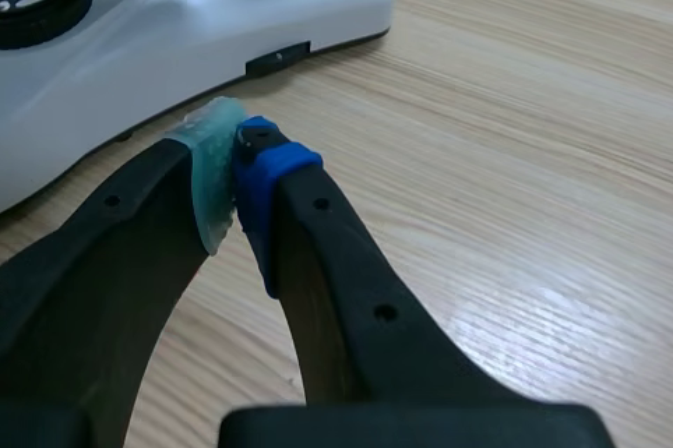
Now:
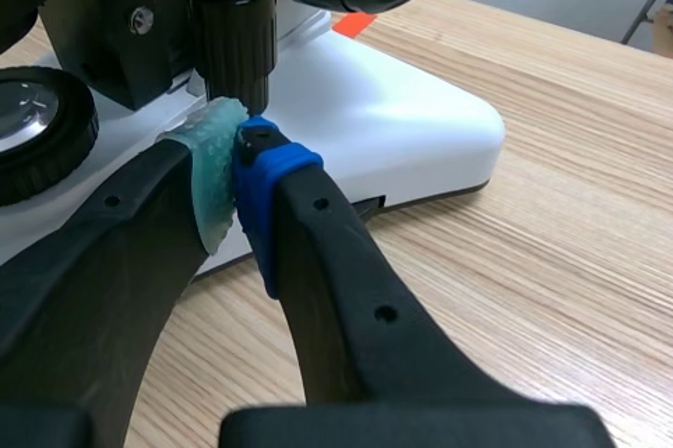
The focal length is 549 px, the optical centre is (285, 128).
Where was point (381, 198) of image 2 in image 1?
[307, 44]
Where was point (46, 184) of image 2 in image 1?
[61, 30]
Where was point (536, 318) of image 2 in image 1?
[424, 119]
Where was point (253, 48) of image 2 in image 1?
out of view
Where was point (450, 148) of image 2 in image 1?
[357, 3]
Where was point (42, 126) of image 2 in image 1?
out of view
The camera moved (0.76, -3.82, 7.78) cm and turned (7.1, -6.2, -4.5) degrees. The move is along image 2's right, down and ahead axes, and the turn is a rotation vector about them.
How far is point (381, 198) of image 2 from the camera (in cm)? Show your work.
Same point in image 1: (307, 44)
Lens distortion: small
With the camera's turn undone = (307, 44) rotated by (-7.1, 6.2, 4.5) degrees = (370, 116)
Shift in y = 116 - 198 = -82 px
Pixels from centre = 116 - 128 = -12 px
Depth = (focal length × move down - pixels from centre × move ahead) / shift = (549 × (-3.82) - (-12) × 7.78) / (-82) = (-2097.18 - (-93.36)) / (-82) = -2003.82 / (-82) = 24.4 cm
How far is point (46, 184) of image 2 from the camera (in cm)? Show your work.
Same point in image 1: (61, 30)
Lens distortion: small
With the camera's turn undone = (61, 30) rotated by (-7.1, 6.2, 4.5) degrees = (136, 87)
Shift in y = 87 - 184 = -97 px
Pixels from centre = 87 - 128 = -41 px
Depth = (focal length × move down - pixels from centre × move ahead) / shift = (549 × (-3.82) - (-41) × 7.78) / (-97) = (-2097.18 - (-318.98)) / (-97) = -1778.2 / (-97) = 18.3 cm
